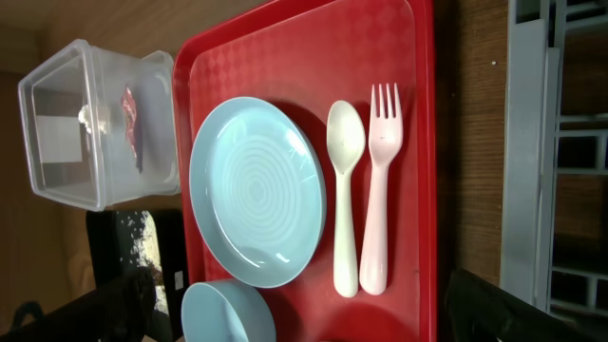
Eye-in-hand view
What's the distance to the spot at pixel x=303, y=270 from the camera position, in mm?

It's about 288 mm away.

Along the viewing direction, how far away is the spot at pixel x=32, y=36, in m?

0.766 m, roughly.

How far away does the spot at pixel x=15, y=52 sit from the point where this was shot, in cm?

Looks like 74.9 cm.

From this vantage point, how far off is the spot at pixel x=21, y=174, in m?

It's about 0.751 m away.

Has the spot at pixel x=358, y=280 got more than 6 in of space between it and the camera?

yes

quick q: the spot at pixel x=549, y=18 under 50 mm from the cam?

no

